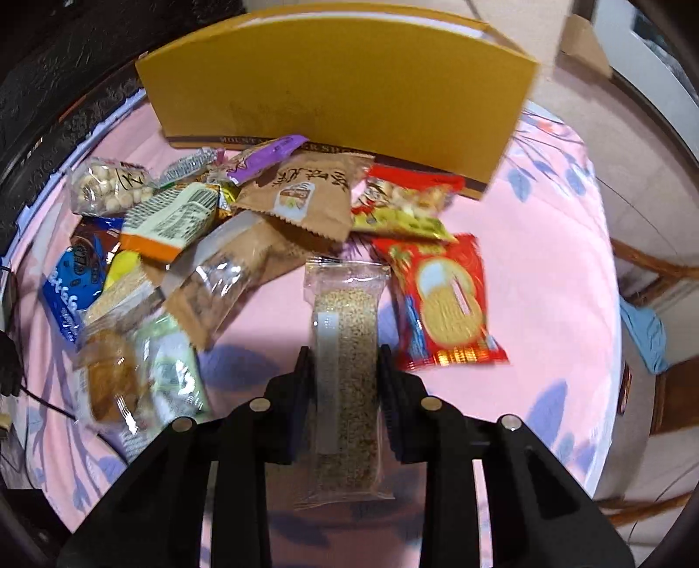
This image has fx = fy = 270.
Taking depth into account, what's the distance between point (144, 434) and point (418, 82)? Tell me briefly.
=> Roughly 24.2 cm.
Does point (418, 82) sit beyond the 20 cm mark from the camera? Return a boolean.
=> False
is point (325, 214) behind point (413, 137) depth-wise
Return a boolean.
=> False
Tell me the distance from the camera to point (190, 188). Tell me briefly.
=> 13.6 cm from the camera.
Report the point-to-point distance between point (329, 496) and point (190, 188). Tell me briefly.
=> I'd say 18.1 cm.
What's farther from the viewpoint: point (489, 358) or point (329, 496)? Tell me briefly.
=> Point (489, 358) is farther.
